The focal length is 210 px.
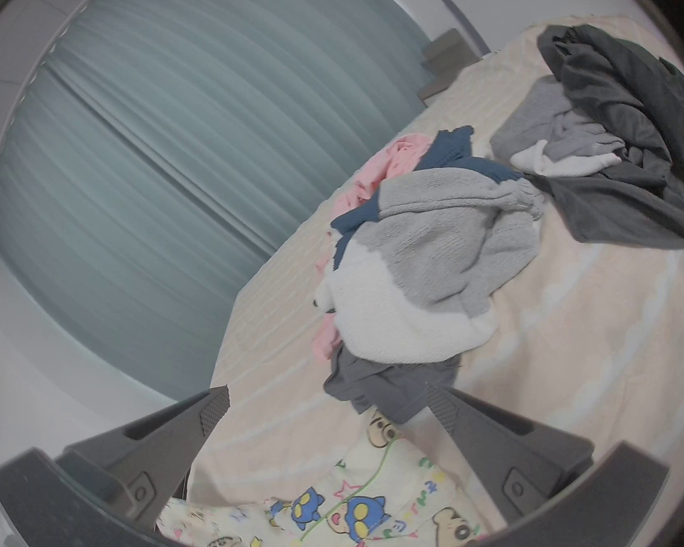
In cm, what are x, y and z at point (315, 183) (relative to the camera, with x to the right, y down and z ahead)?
(-14.2, -49.8, 111.7)

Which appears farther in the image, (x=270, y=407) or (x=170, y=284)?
(x=170, y=284)

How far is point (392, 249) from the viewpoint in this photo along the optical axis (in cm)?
19.0

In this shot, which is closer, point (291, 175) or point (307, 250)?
point (307, 250)

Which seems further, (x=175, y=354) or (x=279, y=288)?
(x=175, y=354)

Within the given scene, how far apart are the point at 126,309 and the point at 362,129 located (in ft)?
6.257

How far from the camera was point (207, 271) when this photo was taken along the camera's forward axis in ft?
3.690

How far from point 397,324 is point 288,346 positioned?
278 millimetres

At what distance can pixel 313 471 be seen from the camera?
17.6cm

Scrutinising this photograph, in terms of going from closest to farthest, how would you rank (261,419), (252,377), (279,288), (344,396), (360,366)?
(360,366) → (344,396) → (261,419) → (252,377) → (279,288)

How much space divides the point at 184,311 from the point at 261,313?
0.992 metres

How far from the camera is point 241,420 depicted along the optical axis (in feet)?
1.064

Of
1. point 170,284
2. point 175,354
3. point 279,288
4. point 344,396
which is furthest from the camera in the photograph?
point 175,354

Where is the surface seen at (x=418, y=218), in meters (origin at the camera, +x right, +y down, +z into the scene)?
(0.073, -0.052, 0.194)

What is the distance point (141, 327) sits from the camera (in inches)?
42.74

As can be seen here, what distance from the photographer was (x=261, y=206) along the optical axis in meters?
1.074

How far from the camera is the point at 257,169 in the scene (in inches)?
39.28

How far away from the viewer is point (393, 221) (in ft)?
0.690

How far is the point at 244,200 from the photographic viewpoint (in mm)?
1034

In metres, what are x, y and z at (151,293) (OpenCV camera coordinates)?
(-1.228, 0.120, 1.050)

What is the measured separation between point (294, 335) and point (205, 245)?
995 mm

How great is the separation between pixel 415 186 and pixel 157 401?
2205 mm

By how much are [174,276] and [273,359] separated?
1130 mm
